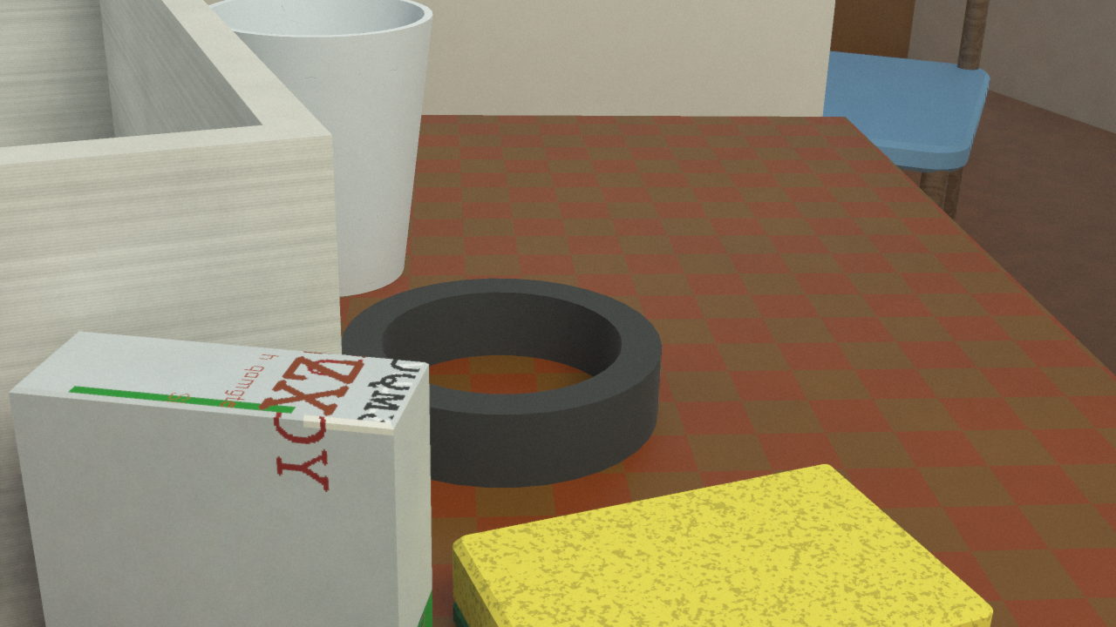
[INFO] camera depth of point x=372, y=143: 19 inches
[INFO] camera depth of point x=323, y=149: 11 inches
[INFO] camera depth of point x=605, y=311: 17 inches
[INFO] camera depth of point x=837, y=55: 69 inches
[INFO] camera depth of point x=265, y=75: 13 inches
